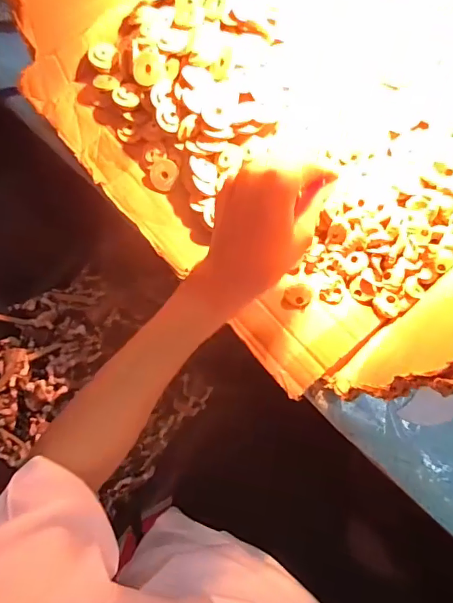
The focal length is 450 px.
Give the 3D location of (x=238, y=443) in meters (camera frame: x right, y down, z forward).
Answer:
(0.016, 0.190, 0.596)

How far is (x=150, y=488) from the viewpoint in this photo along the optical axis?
587 millimetres

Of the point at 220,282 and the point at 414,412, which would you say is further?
the point at 414,412

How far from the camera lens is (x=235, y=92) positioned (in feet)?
1.254

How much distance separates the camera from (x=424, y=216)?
38.1cm

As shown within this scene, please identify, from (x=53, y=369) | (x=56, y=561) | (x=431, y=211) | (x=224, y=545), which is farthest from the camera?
(x=53, y=369)

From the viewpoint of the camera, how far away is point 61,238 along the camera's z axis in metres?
0.653

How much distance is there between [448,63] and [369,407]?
311 millimetres

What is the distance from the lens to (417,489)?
36.4 centimetres

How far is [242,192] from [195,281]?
0.226 ft

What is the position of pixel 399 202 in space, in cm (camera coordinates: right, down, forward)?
(15.2, -8.7, 39.2)

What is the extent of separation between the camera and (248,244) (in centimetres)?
28.4

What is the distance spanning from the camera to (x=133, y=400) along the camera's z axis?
13.17 inches

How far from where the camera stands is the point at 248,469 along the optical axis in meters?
0.587

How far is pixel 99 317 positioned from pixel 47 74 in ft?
0.936

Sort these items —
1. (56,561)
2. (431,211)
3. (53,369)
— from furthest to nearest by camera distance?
(53,369)
(431,211)
(56,561)

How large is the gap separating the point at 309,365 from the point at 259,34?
28.2 centimetres

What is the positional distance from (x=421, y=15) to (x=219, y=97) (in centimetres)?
19.0

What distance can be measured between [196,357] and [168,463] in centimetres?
14.9

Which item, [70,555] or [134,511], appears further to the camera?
[134,511]

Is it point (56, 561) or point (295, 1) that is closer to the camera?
point (56, 561)

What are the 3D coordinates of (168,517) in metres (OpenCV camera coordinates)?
(-0.068, 0.250, 0.516)

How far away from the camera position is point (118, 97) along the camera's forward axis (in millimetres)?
412
